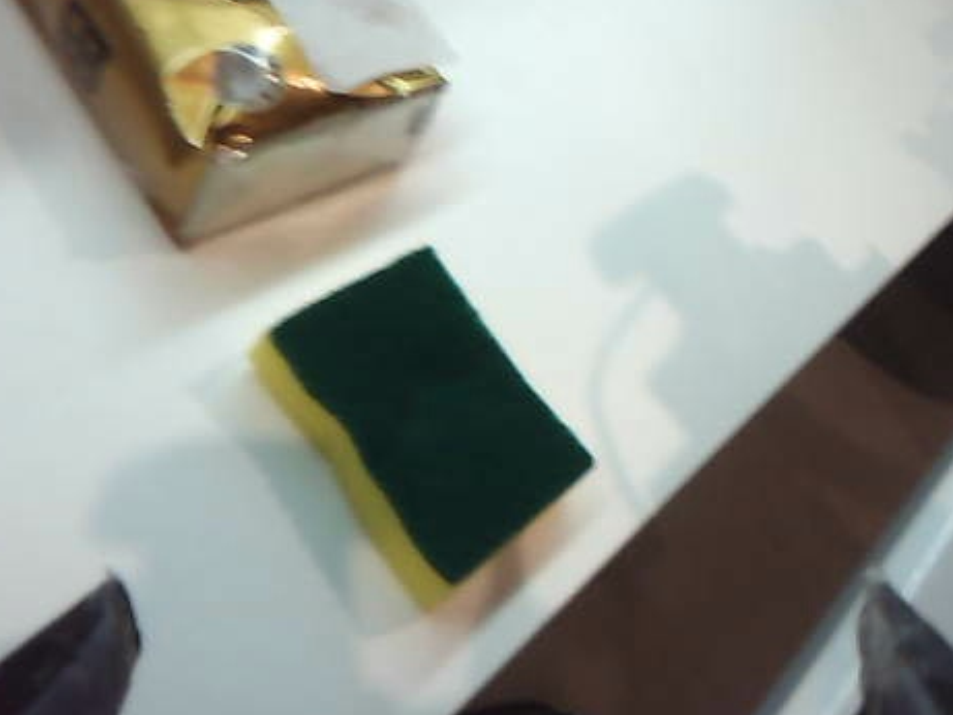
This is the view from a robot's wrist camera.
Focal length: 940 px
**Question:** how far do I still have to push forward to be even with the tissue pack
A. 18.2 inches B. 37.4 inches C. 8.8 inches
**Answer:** C. 8.8 inches

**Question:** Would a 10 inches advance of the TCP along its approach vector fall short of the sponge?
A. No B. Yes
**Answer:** A. No

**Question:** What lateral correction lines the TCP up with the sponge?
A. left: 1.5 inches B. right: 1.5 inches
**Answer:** A. left: 1.5 inches

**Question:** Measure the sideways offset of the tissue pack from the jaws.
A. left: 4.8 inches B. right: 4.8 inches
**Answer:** A. left: 4.8 inches

